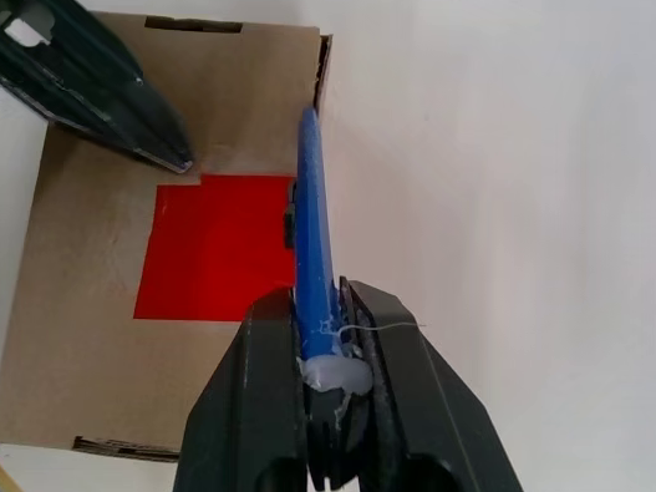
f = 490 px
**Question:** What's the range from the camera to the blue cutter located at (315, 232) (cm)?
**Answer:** 9.7 cm.

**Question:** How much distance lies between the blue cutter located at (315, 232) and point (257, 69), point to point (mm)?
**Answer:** They're about 72 mm apart.

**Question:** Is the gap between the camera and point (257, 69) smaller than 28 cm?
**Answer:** Yes

